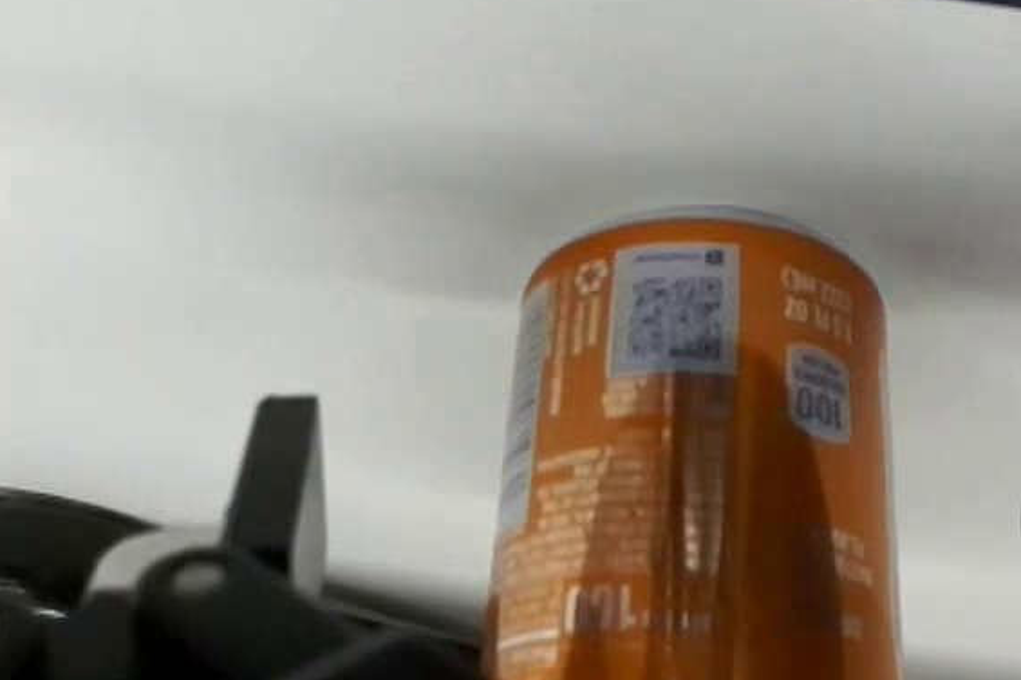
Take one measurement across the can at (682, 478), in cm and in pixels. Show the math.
True span ≈ 5.4 cm
Opposite edges: (500, 487), (887, 469)
Span in pixels = sqrt((887 - 500)^2 + (487 - 469)^2) = 387 px
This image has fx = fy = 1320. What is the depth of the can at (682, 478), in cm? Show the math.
Distance = focal length * true span / span in pixels = 1320 * 5.4 / 387 = 18.4 cm
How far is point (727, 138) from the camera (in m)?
0.181
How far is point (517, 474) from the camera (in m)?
0.193
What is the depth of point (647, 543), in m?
0.173
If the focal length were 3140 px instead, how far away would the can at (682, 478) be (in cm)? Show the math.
Distance = focal length * true span / span in pixels = 3140 * 5.4 / 387 = 43.8 cm
